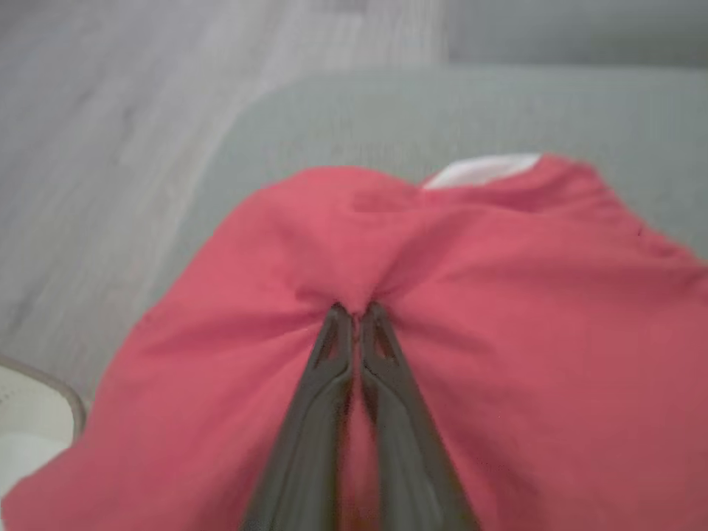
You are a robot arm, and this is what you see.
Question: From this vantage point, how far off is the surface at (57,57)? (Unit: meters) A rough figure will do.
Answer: 1.09

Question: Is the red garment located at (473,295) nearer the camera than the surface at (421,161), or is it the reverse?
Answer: red garment located at (473,295)

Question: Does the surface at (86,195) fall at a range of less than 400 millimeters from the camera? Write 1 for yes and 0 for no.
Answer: 0

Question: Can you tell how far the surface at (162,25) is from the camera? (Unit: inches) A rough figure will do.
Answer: 44

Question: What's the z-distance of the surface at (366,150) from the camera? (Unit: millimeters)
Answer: 218

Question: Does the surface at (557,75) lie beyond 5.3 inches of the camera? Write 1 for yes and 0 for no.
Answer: 1

